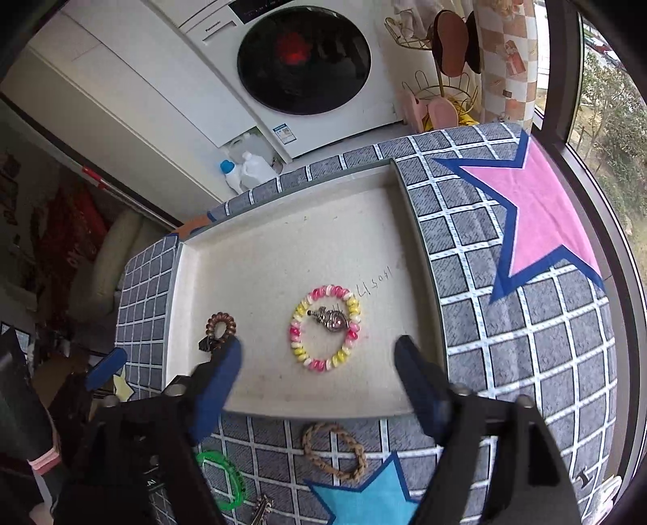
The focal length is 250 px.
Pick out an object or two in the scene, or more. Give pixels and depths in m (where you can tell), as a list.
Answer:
- green ring [222,478]
- tray [282,397]: 0.205 m

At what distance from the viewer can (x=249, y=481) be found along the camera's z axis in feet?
0.609

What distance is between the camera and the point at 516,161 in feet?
0.590

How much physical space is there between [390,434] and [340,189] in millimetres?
229

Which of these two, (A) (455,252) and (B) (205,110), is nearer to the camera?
(A) (455,252)

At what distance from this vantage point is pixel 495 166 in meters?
0.190

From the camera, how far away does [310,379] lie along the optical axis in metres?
0.200

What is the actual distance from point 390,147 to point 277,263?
184mm

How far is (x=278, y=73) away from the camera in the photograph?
2.273 ft

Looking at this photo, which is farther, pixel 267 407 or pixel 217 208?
pixel 217 208

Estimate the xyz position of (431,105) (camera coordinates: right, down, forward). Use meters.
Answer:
(0.404, -0.601, 0.657)

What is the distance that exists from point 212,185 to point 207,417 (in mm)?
1065

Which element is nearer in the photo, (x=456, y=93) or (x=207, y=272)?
(x=207, y=272)

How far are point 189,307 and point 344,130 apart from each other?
1033mm

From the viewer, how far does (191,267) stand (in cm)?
31.9

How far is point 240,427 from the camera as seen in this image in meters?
0.212

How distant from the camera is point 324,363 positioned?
195 millimetres

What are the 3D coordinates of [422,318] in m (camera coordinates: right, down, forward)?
(0.082, 0.033, 0.178)
